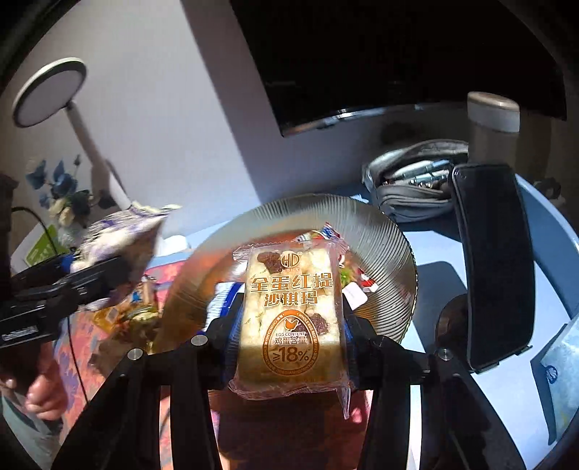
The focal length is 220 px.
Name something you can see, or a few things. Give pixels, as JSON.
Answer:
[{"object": "clear-wrapped sachima cake packet", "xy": [291, 311]}, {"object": "grey bottle", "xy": [492, 123]}, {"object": "white lamp", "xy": [51, 90]}, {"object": "glass plate", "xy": [394, 253]}, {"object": "black phone", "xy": [496, 260]}, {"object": "chip bag", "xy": [123, 239]}]

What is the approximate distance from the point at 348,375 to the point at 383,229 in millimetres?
168

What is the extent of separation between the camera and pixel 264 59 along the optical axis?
21.0 cm

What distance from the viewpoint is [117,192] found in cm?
35.4

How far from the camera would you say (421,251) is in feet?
0.877

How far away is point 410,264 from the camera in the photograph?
16.7 centimetres

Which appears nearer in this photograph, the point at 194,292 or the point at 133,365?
the point at 133,365

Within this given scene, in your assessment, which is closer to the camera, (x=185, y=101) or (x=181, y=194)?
(x=185, y=101)

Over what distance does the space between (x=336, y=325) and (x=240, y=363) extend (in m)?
0.044

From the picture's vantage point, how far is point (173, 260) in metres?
0.385

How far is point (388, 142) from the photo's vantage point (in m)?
0.380

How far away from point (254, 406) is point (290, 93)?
1.174ft

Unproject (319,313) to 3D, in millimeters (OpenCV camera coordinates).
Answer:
(14, 32, 93)

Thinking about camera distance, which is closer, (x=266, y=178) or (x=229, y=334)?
(x=229, y=334)

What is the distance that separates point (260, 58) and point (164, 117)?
23.2 cm

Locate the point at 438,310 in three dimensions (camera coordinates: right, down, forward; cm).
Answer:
(17.0, 7.8, 20.0)

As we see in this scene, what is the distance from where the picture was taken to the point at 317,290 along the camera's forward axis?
0.100 metres

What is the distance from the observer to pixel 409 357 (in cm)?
6.5
